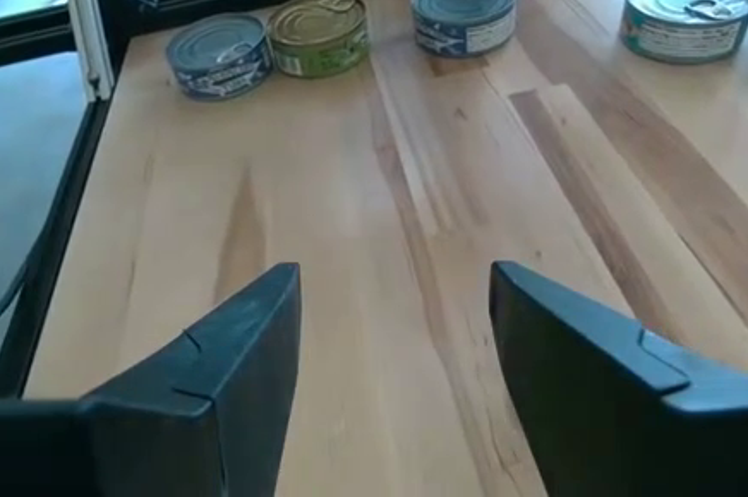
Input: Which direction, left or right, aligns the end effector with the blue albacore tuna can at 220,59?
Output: left
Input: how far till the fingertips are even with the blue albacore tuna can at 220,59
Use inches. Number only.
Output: 13.9
